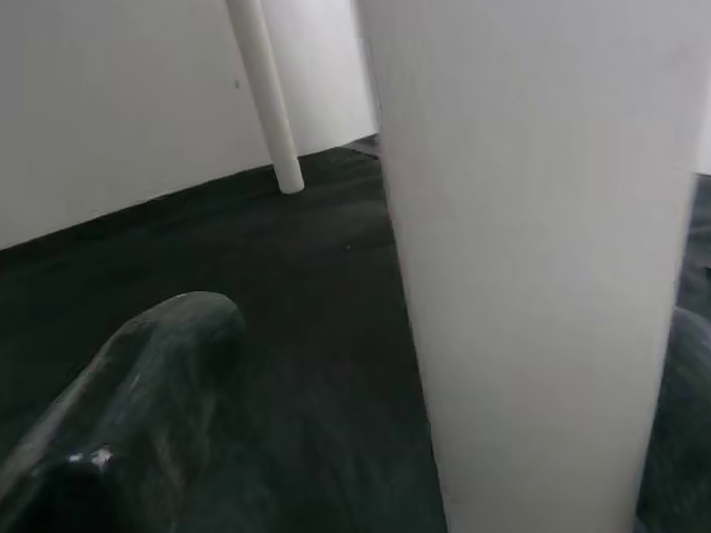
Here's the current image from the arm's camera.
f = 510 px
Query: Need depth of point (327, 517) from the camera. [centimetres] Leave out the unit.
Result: 17.8
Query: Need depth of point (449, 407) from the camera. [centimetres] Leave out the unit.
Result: 7.0
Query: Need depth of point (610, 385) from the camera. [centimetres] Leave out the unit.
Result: 6.5
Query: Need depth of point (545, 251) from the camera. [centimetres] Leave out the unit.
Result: 5.7
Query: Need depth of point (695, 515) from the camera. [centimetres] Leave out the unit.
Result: 6.4
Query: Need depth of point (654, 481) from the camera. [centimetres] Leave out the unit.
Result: 7.0
